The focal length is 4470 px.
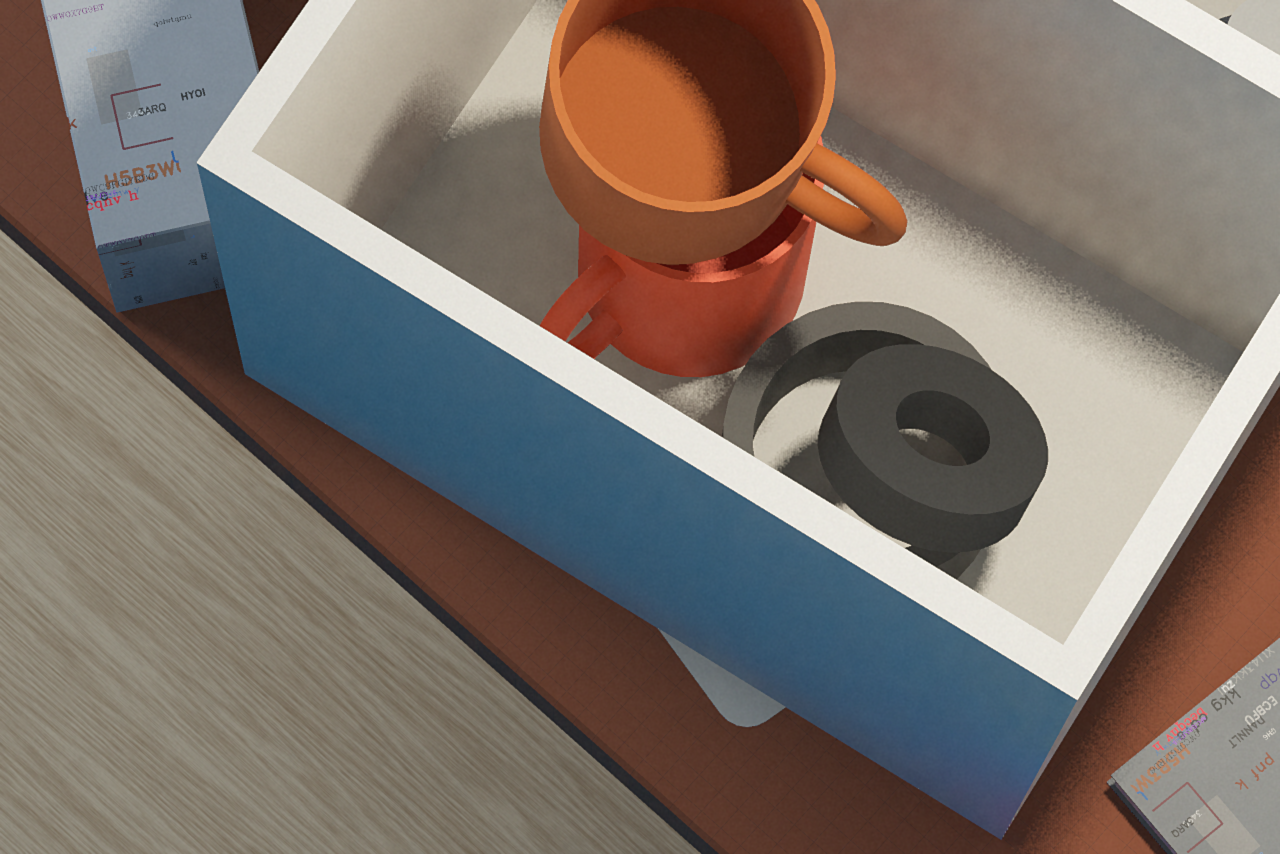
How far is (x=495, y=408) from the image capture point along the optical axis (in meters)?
1.361

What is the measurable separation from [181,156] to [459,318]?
202 mm

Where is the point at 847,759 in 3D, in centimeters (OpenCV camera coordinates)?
(6.9, 11.1, 148.8)

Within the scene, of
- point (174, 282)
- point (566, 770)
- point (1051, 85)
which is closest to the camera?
point (1051, 85)

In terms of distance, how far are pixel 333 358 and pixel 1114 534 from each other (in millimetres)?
277

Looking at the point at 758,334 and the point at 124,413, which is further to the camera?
the point at 124,413

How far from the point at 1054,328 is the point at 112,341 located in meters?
0.948

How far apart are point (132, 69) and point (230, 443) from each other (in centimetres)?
90.0

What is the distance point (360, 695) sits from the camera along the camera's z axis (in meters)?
2.327

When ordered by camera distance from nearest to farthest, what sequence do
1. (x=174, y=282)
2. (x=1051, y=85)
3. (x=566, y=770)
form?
(x=1051, y=85) < (x=174, y=282) < (x=566, y=770)

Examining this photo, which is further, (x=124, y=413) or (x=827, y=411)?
(x=124, y=413)

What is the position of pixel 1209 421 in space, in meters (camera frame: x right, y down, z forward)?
(0.165, -0.002, 1.293)

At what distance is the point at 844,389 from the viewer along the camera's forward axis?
142.9 centimetres

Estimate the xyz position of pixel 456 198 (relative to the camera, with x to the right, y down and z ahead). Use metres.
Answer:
(-0.063, -0.078, 1.535)

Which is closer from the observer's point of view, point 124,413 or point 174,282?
point 174,282

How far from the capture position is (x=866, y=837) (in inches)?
58.31

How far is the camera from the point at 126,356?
93.46 inches

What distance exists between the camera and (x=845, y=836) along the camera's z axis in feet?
4.859

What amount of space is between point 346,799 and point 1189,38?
1.081m

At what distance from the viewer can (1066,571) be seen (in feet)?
4.934

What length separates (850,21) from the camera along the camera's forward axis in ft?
4.808

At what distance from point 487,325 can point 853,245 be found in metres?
0.267

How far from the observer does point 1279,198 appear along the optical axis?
1.388 metres
